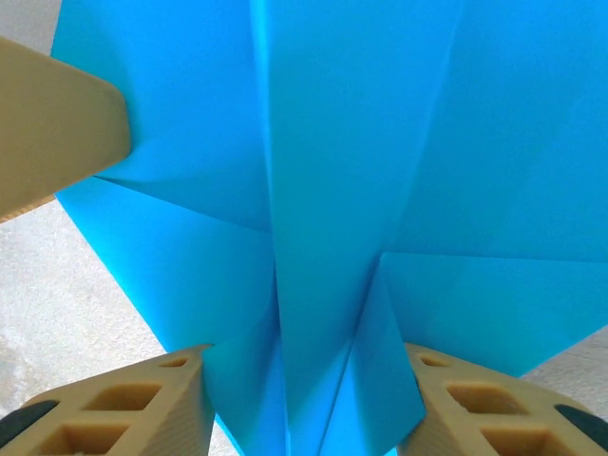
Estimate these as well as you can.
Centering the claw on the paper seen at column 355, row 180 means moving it 10 mm to the right and 46 mm up.
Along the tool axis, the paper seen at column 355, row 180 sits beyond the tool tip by 6 mm.
